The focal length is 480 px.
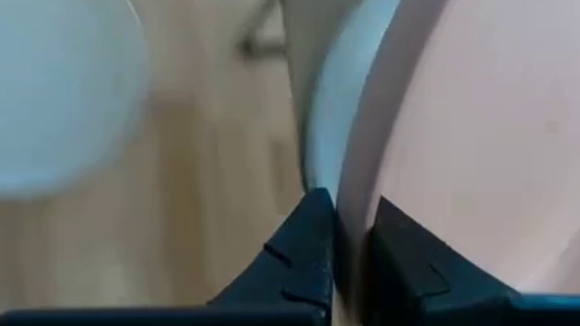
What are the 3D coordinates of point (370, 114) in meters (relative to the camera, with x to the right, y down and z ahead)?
(0.014, -0.009, 0.084)

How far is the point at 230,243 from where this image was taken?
15.23 inches

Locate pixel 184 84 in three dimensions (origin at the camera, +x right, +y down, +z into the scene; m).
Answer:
(-0.086, -0.065, 0.382)

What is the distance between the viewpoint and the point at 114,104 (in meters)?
0.364

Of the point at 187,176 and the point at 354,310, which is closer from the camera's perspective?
the point at 354,310

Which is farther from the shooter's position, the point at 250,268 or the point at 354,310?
the point at 354,310

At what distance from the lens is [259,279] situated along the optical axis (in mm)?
65

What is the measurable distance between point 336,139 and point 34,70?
10.06 inches

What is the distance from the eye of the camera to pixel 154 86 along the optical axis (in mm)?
376

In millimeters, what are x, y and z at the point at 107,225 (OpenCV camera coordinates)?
(-138, 47, 362)

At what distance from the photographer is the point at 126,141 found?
1.207 ft

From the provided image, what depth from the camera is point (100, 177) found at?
362 mm

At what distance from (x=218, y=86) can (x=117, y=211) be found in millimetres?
126

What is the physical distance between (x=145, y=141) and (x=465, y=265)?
33.5cm

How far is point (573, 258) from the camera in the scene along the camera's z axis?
0.584 feet

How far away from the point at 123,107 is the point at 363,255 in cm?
32.0

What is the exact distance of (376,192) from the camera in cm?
8.3

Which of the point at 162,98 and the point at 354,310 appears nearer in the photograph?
the point at 354,310

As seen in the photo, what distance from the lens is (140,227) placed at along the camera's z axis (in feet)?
1.209

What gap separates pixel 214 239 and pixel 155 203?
0.054 metres

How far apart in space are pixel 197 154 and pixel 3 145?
140mm

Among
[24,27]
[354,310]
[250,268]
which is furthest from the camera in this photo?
[24,27]

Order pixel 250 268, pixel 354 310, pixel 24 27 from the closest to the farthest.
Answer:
pixel 250 268 < pixel 354 310 < pixel 24 27
